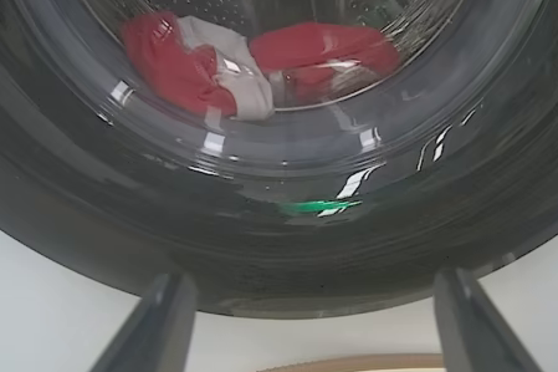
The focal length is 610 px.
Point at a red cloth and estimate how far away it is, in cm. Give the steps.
Position in the image: (178, 69)
Opposite edges: (133, 18), (230, 115)
Size in the image = √((230 − 133)² + (115 − 18)²) = 137 px
Physical size ≈ 8.8 cm
Distance = focal length × physical size / size in the image = 610 × 8.8 / 137 = 39.2 cm
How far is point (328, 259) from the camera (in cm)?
40.9
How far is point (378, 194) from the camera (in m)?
0.403
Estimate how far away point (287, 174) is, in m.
0.409
